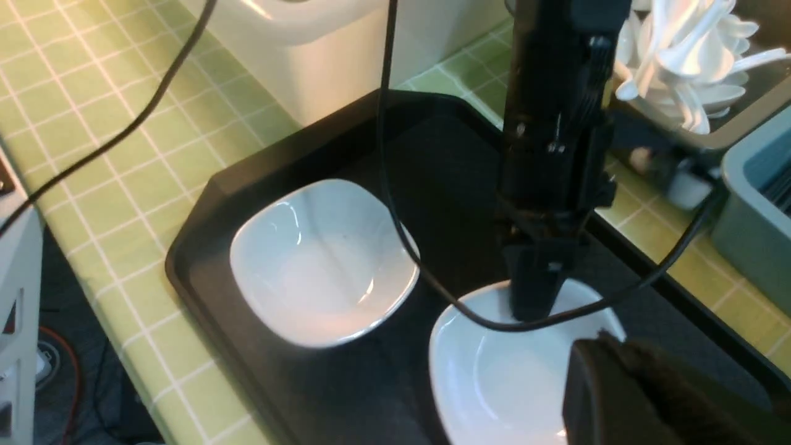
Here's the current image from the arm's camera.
Hey, how wide's the bowl at (322, 266)?
Options: 121 millimetres | 57 millimetres
-> 121 millimetres
How far from the camera would you say the tray at (344, 394) is?
Options: 386 millimetres | 96 millimetres | 153 millimetres | 243 millimetres
-> 386 millimetres
please estimate depth for the bowl at (322, 266)
Options: 813 millimetres | 123 millimetres | 231 millimetres | 434 millimetres
-> 434 millimetres
